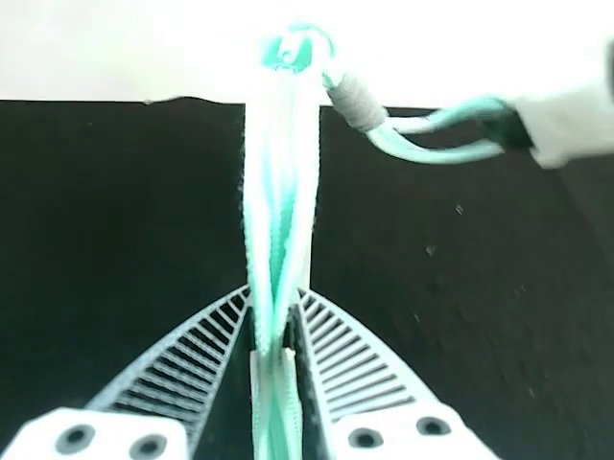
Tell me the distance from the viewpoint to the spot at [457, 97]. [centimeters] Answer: About 52.8cm.
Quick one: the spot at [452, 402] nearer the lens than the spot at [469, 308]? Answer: Yes.
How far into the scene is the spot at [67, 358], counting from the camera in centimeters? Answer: About 30.7cm.
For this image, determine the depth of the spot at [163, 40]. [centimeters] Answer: About 47.1cm.
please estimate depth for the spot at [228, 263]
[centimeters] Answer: About 36.3cm.
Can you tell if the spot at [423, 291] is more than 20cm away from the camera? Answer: Yes.
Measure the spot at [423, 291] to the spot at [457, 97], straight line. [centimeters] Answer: About 28.3cm.
